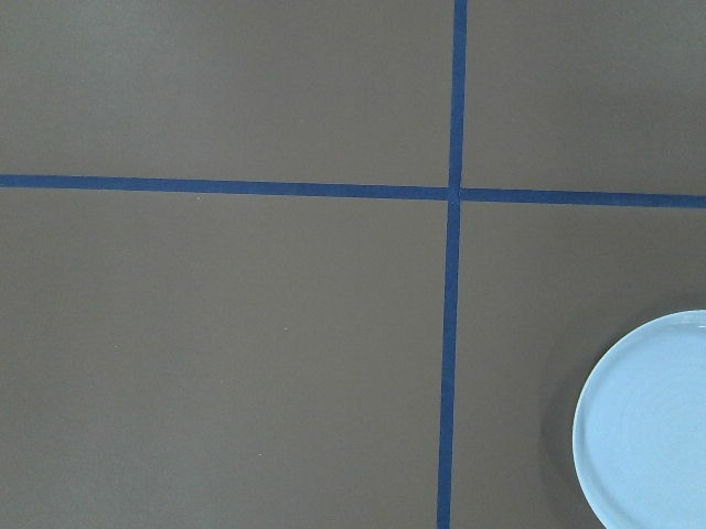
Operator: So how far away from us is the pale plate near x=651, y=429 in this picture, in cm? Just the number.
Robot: 38.5
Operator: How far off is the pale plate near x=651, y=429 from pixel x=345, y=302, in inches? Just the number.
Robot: 9.7
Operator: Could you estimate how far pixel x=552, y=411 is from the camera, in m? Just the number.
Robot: 0.395
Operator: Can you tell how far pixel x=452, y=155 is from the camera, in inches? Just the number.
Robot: 15.9
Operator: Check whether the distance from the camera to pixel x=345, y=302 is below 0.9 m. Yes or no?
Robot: yes
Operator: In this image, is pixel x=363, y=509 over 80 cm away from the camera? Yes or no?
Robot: no
